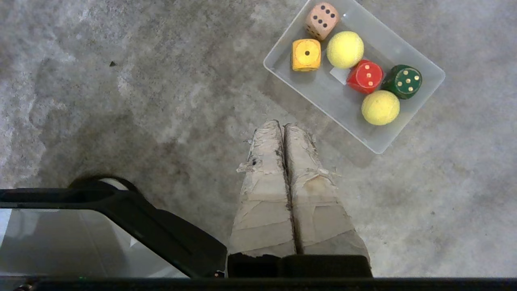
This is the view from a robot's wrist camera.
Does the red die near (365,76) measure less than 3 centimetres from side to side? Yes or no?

no

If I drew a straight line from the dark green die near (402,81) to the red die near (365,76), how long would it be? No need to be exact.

7 centimetres

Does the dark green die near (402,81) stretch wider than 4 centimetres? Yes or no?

yes

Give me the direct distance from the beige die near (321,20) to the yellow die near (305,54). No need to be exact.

6 centimetres

